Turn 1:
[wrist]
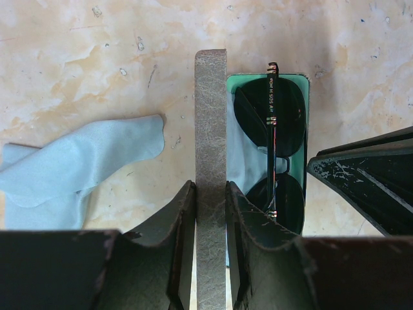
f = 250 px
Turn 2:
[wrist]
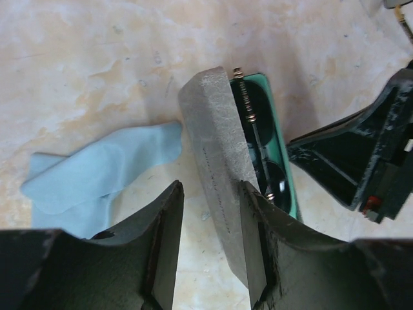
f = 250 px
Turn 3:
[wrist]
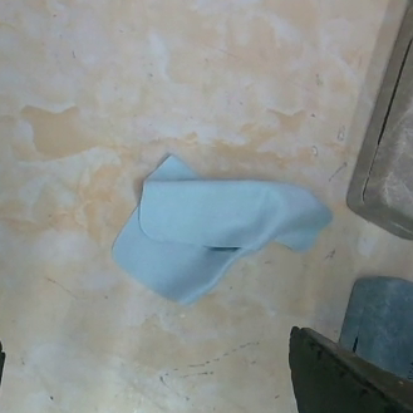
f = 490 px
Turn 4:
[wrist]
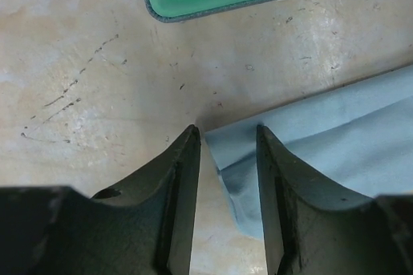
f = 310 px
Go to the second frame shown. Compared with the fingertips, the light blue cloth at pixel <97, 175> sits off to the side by 8.8 cm left.
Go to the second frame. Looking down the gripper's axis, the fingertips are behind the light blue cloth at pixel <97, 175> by 3.1 cm.
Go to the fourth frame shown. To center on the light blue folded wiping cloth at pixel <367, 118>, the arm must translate right.
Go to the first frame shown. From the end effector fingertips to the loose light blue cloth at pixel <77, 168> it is 10.2 cm.
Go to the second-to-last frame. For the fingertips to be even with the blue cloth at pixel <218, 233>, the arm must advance 12.1 cm.
